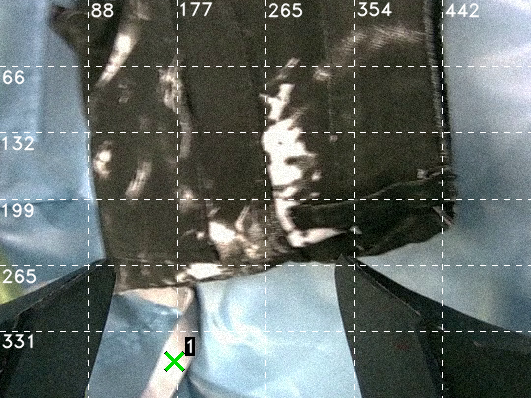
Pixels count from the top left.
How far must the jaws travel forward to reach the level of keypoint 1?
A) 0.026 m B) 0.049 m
A
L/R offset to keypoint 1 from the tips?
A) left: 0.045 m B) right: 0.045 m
A
